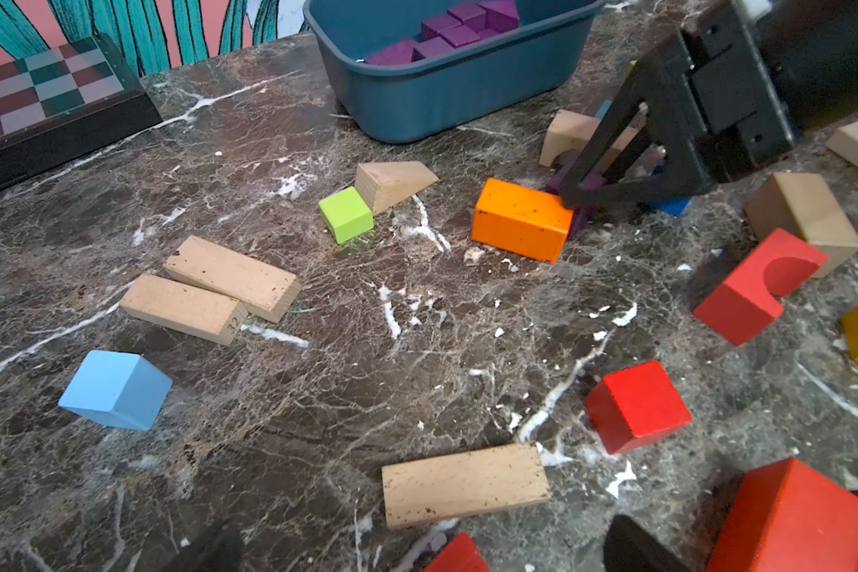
Prompt: If the camera fired its flash, would the red rectangular block at [783, 566] catch less of that light than the orange block at [520, 216]?
Response: No

Prompt: From this camera angle, which side of the plain wooden bar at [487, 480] should you avoid searching to find the red rectangular block at [783, 566]: left or right?
Response: Left

Prompt: Imagine showing someone this image flipped left-to-right; which object would they see farther left, the red rectangular block at [783, 566] or the plain wooden bar?
Response: The red rectangular block

Prompt: Would a stick that only spans the distance from the camera to the orange block at [520, 216] be long enough to touch the red rectangular block at [783, 566] from the camera?
Response: Yes

Prompt: Reading the photo as a north-up map, which of the plain wooden bar or the red rectangular block at [783, 566] would you reach first when walking in from its northern edge?
Response: The plain wooden bar

